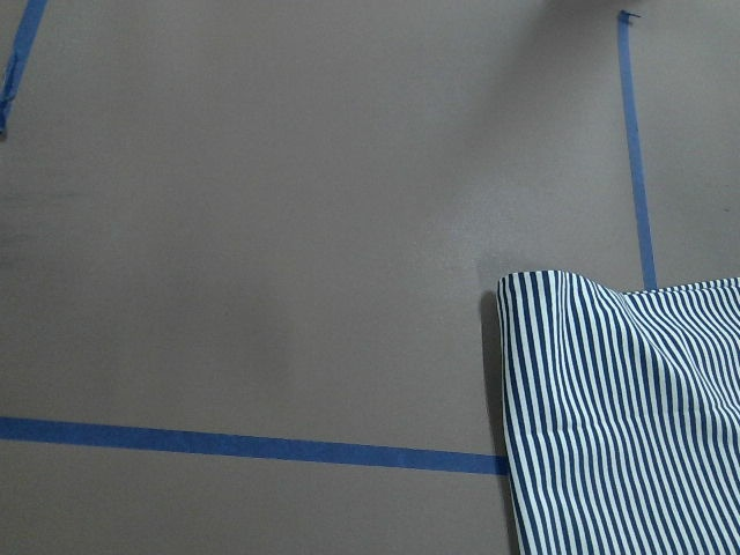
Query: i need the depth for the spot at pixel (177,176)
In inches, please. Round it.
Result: 12 inches.
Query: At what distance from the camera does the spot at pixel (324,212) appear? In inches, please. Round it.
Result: 12 inches.
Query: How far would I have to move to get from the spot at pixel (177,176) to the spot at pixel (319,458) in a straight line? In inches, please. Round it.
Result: 7 inches.
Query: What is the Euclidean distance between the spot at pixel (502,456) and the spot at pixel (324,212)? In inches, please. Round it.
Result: 7 inches.
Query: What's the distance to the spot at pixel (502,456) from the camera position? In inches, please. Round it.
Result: 12 inches.
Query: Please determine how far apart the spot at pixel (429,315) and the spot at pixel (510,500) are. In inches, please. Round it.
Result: 4 inches.
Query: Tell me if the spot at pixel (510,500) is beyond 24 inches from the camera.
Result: No.
